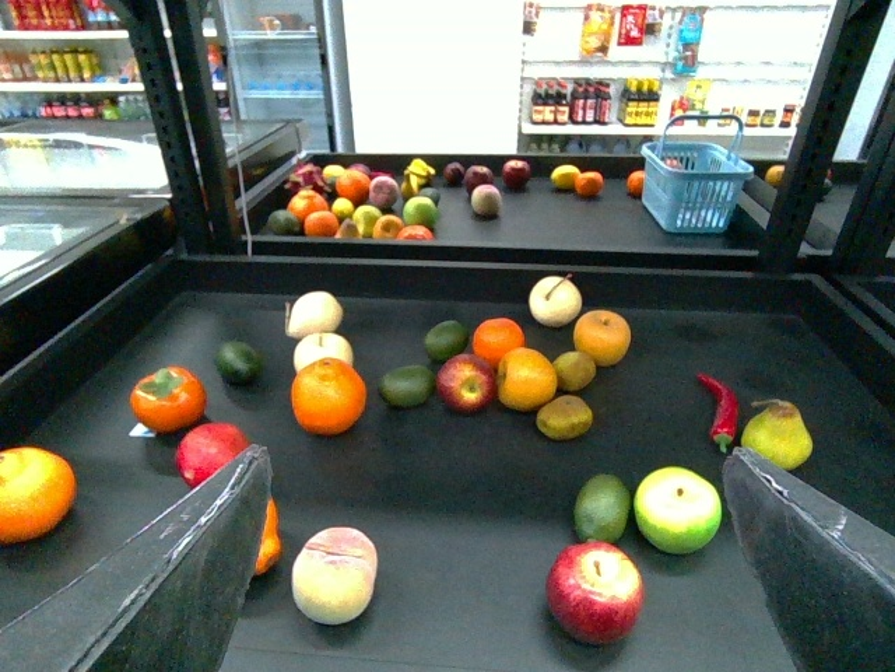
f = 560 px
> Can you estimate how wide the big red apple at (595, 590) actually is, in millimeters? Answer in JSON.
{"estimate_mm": 83}
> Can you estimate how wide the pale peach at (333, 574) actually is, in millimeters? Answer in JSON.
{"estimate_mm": 77}
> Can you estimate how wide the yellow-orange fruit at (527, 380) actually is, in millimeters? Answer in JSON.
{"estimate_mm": 82}
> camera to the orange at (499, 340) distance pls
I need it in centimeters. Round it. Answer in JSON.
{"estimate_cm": 84}
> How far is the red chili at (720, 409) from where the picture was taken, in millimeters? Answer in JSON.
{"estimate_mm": 757}
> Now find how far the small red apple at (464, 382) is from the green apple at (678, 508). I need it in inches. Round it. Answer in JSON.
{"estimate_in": 12}
